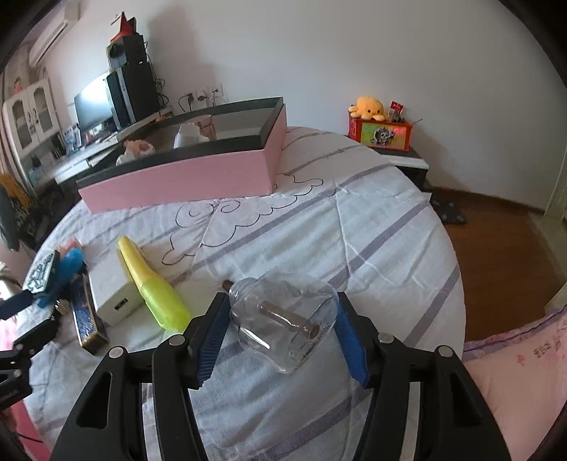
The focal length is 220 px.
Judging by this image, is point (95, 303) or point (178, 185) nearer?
point (95, 303)

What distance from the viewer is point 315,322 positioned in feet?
0.318

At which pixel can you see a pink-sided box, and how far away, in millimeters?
(184, 174), 189 millimeters

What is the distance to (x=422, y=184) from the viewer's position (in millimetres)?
928

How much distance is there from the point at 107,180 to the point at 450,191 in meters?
1.884

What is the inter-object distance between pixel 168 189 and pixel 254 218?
0.345 feet

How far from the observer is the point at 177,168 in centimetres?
18.5

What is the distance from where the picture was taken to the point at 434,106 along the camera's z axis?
34.87 inches

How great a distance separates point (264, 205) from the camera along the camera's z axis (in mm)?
186

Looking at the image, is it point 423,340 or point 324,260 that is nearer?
point 423,340

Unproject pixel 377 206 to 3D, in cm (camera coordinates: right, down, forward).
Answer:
(8.3, -3.0, 17.0)

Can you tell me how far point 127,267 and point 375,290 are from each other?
0.546ft

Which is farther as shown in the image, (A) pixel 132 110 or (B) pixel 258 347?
(A) pixel 132 110

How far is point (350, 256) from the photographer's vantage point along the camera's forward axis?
5.36 inches

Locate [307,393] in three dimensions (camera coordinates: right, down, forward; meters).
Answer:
(0.013, 0.069, 0.082)

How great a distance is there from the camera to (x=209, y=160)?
0.178 metres

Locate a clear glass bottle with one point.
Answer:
(284, 319)

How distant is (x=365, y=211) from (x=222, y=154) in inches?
5.10

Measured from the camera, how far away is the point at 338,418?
71mm
